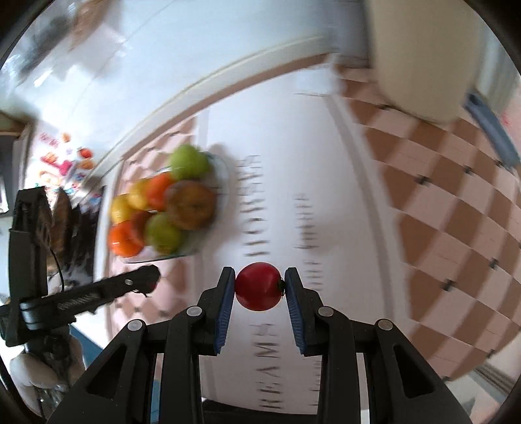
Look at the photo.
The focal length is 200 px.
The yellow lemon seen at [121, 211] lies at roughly 29.6 cm from the camera.
